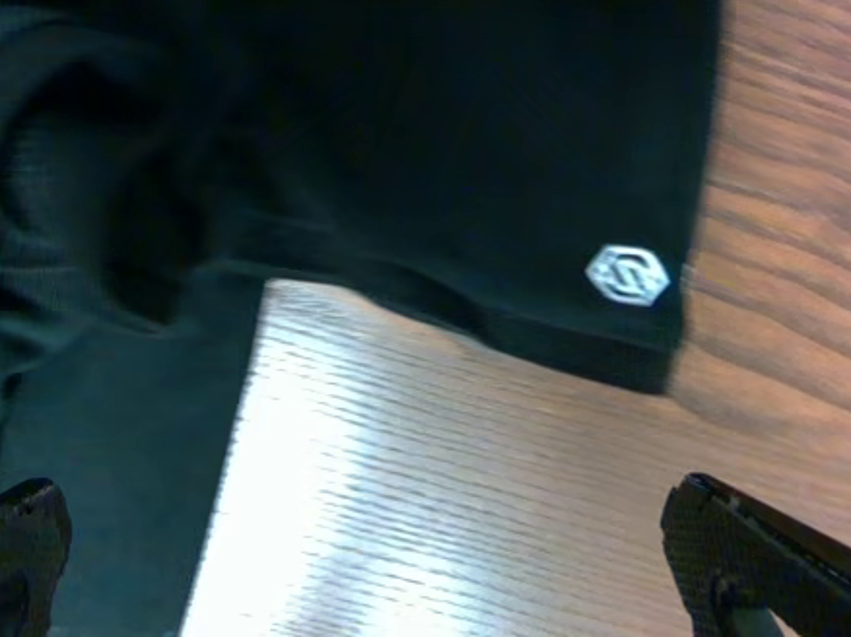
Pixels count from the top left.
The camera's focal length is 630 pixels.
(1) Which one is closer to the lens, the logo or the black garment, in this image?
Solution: the black garment
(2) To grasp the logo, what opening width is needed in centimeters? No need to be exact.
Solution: 2 cm
